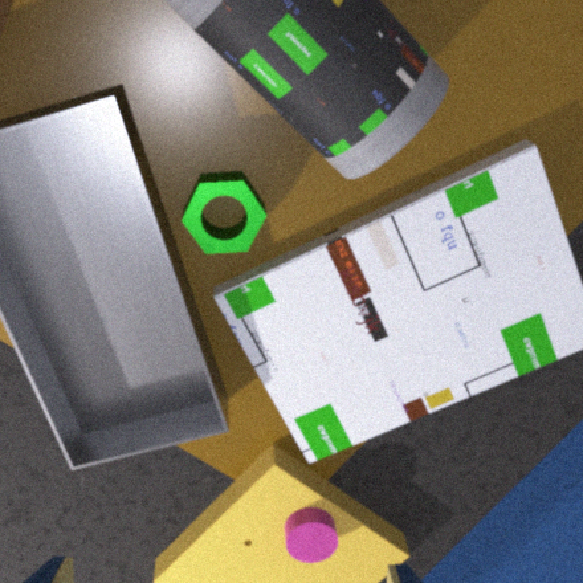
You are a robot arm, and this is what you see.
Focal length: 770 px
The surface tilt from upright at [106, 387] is 90 deg.
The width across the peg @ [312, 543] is 33 millimeters.
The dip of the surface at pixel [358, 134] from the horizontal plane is 23 deg.
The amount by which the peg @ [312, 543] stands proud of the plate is 14 millimeters.
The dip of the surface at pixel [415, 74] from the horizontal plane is 41 deg.
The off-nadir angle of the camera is 24 deg.
